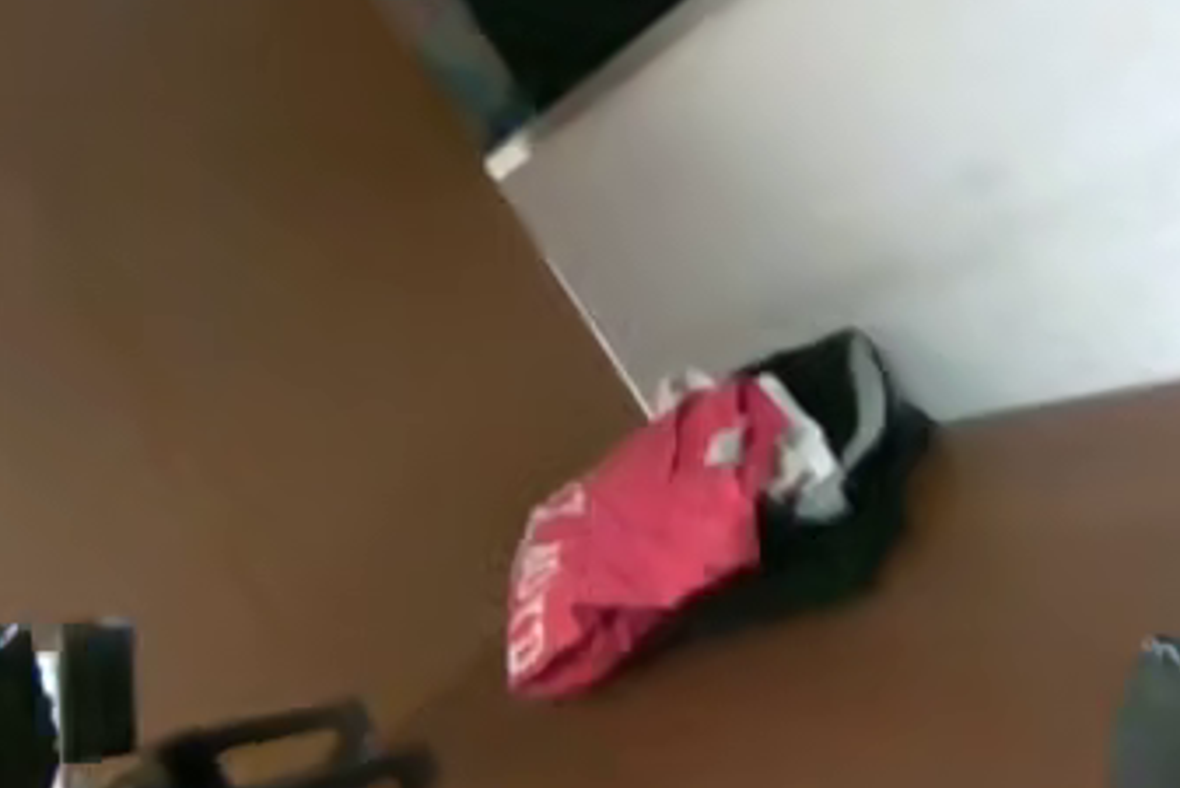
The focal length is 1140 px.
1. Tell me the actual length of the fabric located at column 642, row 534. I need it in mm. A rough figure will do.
252 mm
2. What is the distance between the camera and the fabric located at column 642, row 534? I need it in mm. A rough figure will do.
775 mm
